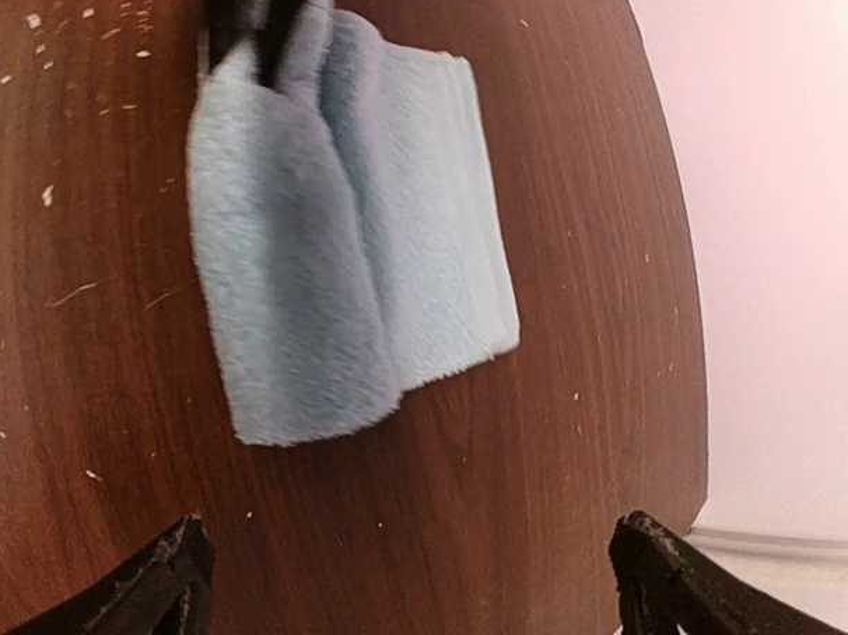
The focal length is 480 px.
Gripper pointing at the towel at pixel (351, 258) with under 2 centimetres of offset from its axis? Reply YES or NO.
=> NO
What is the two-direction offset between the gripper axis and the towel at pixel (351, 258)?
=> left 0.018 metres, up 0.041 metres
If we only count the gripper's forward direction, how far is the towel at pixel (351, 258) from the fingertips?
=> roughly 0.070 metres
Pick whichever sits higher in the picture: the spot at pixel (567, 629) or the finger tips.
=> the finger tips
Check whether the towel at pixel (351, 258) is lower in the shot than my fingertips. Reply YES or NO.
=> NO
